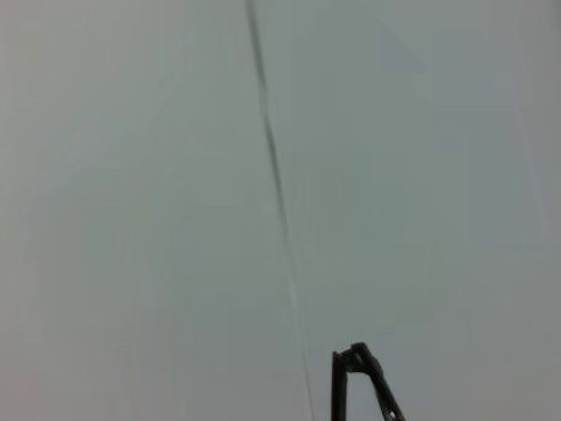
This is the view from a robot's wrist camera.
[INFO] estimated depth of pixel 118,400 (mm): 676
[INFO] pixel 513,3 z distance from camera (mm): 744
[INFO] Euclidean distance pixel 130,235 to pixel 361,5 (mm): 330
